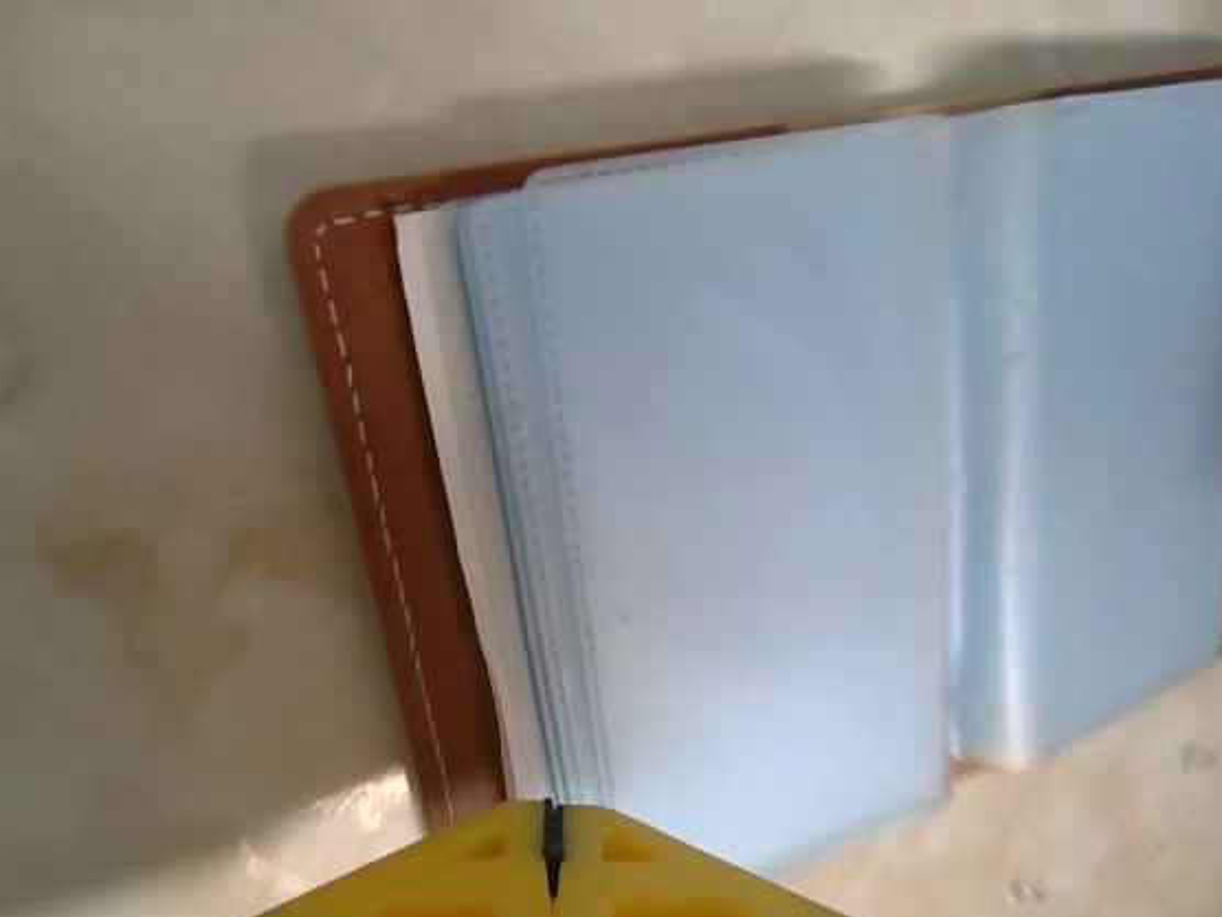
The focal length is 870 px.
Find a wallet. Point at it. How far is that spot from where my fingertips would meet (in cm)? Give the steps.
Where the fingertips would meet: at (555, 850), depth ≈ 9.4 cm
Wallet: at (798, 467), depth ≈ 10.5 cm
Forward = object depth - fingertip depth = 10.5 - 9.4 = 1.1 cm
Right of the fingertips ≈ 3.0 cm
Down from the fingertips ≈ -4.2 cm
Distance = √(forward² + right² + down²) = √(1.1² + 3.0² + (-4.2)²) = 5.3 cm
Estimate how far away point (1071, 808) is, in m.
0.166
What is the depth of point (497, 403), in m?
0.089
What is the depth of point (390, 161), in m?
0.088
